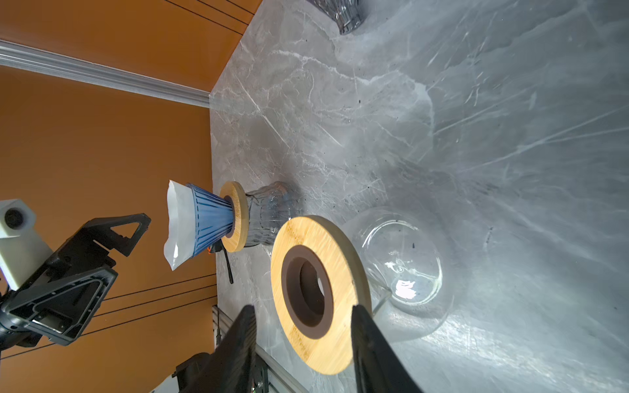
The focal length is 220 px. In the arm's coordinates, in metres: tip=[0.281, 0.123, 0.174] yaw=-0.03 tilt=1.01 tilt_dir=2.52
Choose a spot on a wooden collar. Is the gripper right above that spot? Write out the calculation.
Wooden collar: pixel (238, 219)
Spot straight below the gripper: (369, 288)
Error right in the image: about -0.217 m
Error up in the image: about 0.019 m
Image right, in the arm's axes = (cos(yaw), sin(yaw)) = (cos(-0.03), sin(-0.03)) = (1.000, -0.030)
Image up, in the arm's axes = (-sin(yaw), cos(yaw)) = (0.030, 1.000)
Move = error right * image right + error up * image up = -0.217 * (1.000, -0.030) + 0.019 * (0.030, 1.000) = (-0.216, 0.026) m
Target = tip + move = (0.281, 0.123) + (-0.216, 0.026) = (0.065, 0.149) m
Distance to move = sqrt((-0.216)^2 + 0.026^2) = 0.218 m
Lined up (within 0.02 m)? 0.218 >= 0.02, so no
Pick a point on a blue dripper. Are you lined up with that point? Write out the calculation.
Blue dripper: pixel (210, 221)
Spot straight below the gripper: (369, 288)
Error right in the image: about -0.221 m
Error up in the image: about 0.018 m
Image right, in the arm's axes = (cos(yaw), sin(yaw)) = (cos(-0.03), sin(-0.03)) = (1.000, -0.030)
Image up, in the arm's axes = (-sin(yaw), cos(yaw)) = (0.030, 1.000)
Move = error right * image right + error up * image up = -0.221 * (1.000, -0.030) + 0.018 * (0.030, 1.000) = (-0.220, 0.025) m
Target = tip + move = (0.281, 0.123) + (-0.220, 0.025) = (0.061, 0.148) m
Distance to move = sqrt((-0.220)^2 + 0.025^2) = 0.221 m
Lined up (within 0.02 m)? 0.221 >= 0.02, so no
